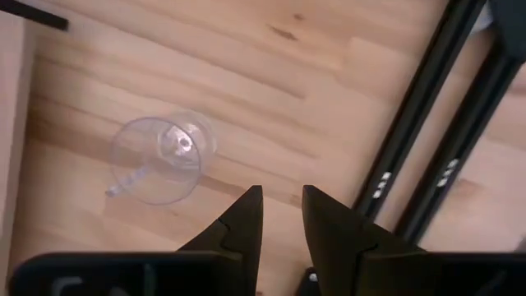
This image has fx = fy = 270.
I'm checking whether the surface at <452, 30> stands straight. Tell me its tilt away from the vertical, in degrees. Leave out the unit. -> 87
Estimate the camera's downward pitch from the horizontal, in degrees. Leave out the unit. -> 78
